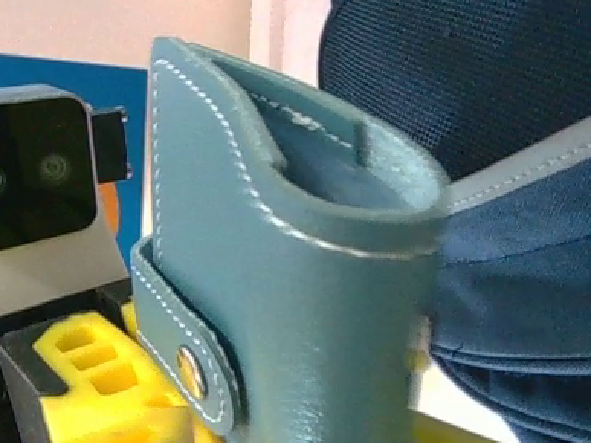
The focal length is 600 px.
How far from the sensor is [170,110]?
0.089 meters

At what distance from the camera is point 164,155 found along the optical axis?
9.4cm

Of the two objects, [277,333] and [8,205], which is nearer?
[277,333]

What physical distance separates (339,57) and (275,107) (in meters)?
0.195

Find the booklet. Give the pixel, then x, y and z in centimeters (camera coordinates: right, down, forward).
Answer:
(307, 358), at (0.1, 1.4, 6.3)

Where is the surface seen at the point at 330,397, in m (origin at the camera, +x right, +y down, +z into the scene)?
(0.004, 0.019, 0.064)

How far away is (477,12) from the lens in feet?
0.640

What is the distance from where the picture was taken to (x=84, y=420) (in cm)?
11.2

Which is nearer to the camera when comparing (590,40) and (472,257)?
(590,40)

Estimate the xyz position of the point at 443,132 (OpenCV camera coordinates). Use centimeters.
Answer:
(5.2, -3.1, 21.2)

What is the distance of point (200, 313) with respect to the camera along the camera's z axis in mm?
90

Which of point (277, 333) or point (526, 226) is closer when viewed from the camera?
point (277, 333)

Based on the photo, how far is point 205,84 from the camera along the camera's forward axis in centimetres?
7.9

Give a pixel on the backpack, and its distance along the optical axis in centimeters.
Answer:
[582, 83], 16.0 centimeters

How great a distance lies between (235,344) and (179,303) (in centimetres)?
2.0

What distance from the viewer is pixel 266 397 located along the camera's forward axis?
0.073 m

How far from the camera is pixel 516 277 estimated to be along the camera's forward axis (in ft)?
0.621

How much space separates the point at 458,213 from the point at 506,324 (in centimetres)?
3.8

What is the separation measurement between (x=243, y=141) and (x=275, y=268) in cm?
1.6
